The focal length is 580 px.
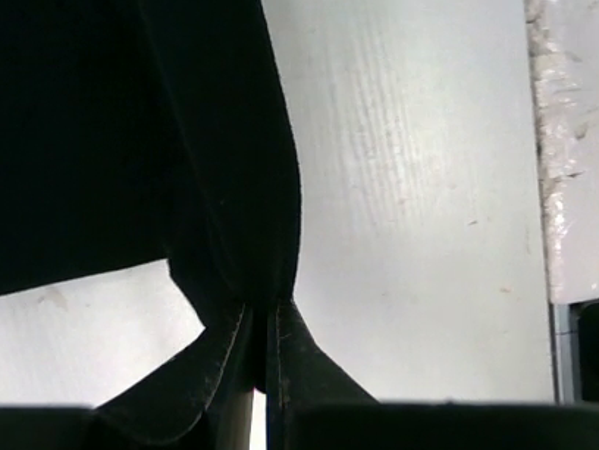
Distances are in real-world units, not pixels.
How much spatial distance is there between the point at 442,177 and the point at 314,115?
81 millimetres

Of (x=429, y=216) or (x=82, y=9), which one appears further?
(x=429, y=216)

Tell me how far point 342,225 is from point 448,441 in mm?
298

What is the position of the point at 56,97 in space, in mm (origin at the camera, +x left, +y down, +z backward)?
(126, -66, -296)

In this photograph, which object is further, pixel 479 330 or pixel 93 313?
pixel 479 330

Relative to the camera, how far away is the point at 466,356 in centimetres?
35.3

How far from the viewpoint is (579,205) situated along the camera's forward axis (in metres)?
0.343

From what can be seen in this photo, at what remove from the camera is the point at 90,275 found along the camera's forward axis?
318mm

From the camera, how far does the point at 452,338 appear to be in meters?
0.350

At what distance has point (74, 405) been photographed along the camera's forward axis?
1.086 feet

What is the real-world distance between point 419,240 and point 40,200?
212 mm

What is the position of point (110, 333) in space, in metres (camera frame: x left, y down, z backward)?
(0.109, 0.063, -0.327)

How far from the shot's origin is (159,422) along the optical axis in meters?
0.072

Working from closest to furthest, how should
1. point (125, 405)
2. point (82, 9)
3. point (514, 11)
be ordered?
point (125, 405) < point (82, 9) < point (514, 11)

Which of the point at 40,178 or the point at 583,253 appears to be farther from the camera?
the point at 583,253

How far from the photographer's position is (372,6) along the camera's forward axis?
310mm

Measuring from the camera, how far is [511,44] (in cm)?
32.2

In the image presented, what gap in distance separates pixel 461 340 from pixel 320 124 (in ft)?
0.513

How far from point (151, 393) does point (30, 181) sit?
254 millimetres

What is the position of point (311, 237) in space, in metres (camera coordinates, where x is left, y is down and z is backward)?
(-0.007, 0.007, -0.329)

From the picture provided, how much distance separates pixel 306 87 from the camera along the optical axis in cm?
31.4

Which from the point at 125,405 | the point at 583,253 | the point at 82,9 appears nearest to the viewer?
the point at 125,405

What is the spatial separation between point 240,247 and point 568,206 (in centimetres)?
27.0
